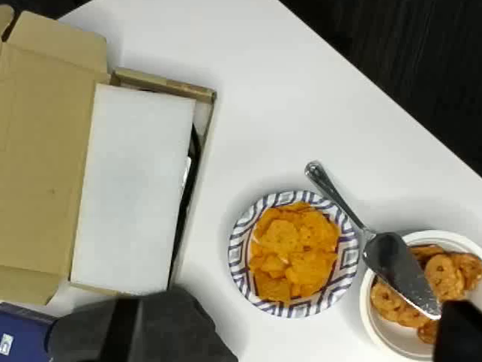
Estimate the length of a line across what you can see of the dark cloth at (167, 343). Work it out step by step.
Actual span: about 21.8 cm
Edge pixels: (59, 319), (237, 360)
Span in the image = sqrt((237 - 59)^2 + (360 - 319)^2) = 183 px
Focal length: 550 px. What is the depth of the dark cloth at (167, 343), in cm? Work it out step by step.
Depth = focal length * actual span / span in the image = 550 * 21.8 / 183 = 65.5 cm
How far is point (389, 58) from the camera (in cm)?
137.0
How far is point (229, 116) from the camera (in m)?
0.654
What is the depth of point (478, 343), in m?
0.136
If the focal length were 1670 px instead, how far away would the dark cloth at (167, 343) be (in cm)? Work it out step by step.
Depth = focal length * actual span / span in the image = 1670 * 21.8 / 183 = 198.9 cm
